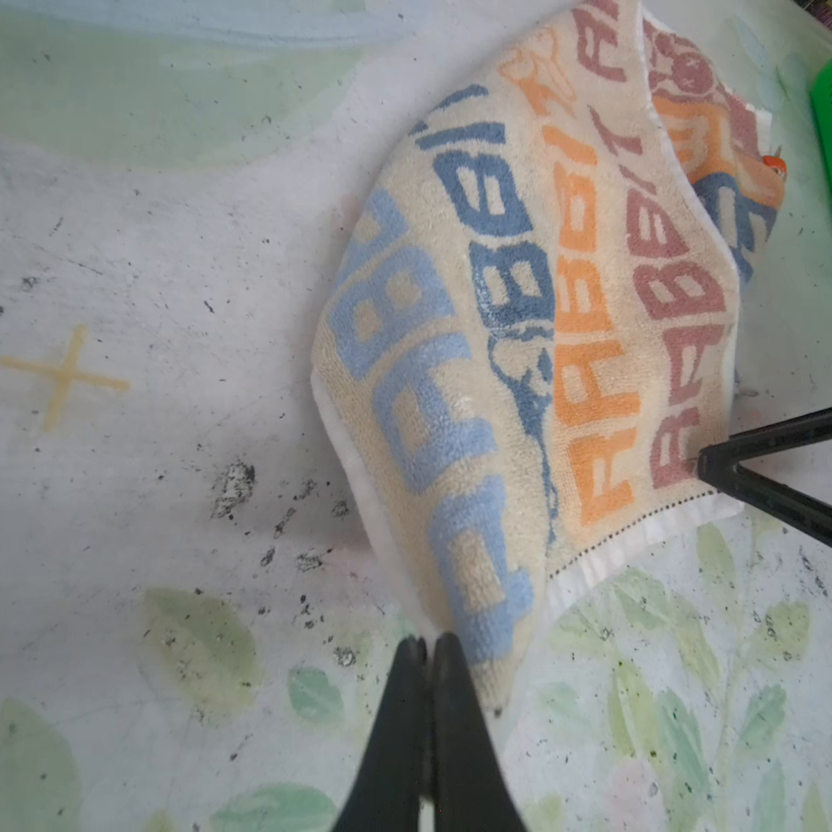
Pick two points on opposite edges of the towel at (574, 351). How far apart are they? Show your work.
Physical size ≈ 22.6 cm
Opposite edges: (398, 146), (717, 518)
Apparent size = √((717 − 398)² + (518 − 146)²) = 490 px
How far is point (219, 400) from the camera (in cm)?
16.1
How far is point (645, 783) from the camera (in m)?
0.20
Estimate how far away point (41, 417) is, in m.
0.14
